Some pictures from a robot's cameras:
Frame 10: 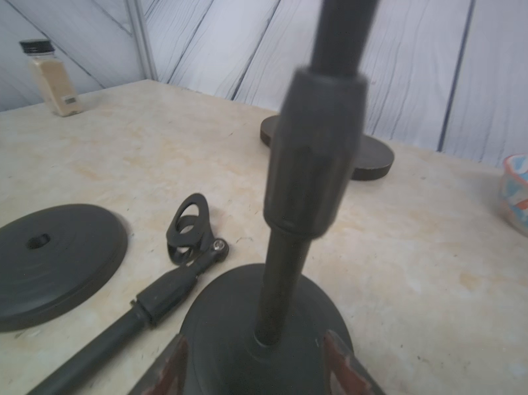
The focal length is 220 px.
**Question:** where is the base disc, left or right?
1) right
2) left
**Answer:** 2

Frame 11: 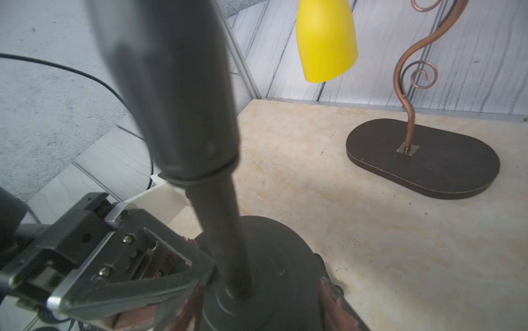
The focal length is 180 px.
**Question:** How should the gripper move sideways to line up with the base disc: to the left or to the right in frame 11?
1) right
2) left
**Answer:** 1

